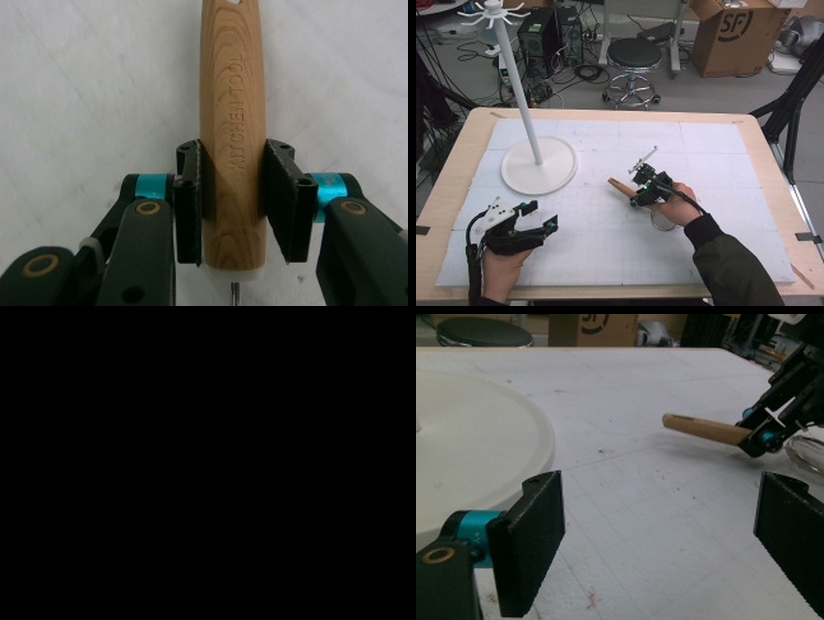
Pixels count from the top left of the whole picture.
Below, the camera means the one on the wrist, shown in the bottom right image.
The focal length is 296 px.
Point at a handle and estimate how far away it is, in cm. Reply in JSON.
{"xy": [704, 428], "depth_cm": 28.8}
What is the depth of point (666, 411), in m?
0.358
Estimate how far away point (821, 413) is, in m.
0.238
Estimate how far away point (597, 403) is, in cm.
33.7
